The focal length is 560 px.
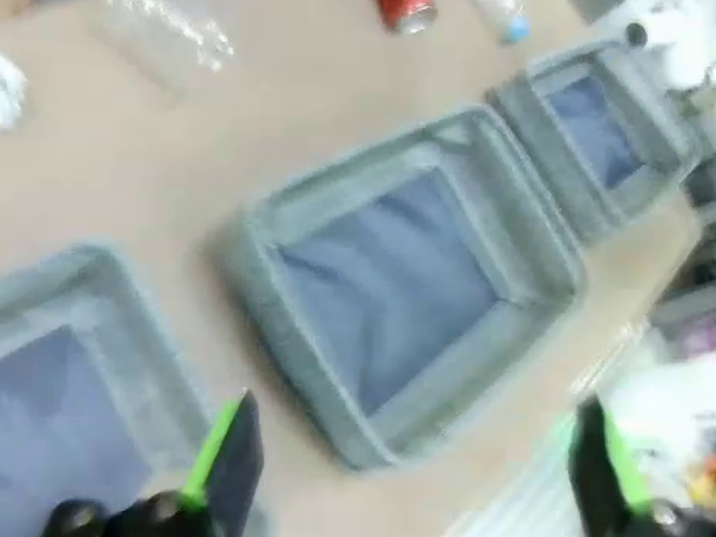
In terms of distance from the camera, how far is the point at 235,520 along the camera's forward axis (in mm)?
114

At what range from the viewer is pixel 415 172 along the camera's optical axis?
54.0 centimetres

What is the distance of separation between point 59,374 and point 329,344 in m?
0.211

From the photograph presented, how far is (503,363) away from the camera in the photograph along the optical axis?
1.590 ft

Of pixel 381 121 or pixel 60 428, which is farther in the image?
pixel 381 121

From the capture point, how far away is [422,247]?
0.520 metres

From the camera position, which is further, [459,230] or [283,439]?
[459,230]

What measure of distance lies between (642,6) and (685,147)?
880 mm

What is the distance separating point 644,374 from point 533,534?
0.320 m

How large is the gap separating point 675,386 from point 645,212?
304 millimetres

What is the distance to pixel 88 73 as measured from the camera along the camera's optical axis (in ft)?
1.369

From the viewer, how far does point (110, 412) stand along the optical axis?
351 millimetres

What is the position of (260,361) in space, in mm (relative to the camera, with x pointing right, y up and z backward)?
(-75, -71, -422)

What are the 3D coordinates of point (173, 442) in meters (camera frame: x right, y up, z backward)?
(-0.128, -0.119, -0.361)

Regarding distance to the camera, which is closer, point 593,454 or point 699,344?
point 593,454

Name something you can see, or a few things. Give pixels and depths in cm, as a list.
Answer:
- cup [168,25]: 46.5 cm

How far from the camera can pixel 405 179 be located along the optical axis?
20.90 inches

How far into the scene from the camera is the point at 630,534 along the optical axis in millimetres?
83
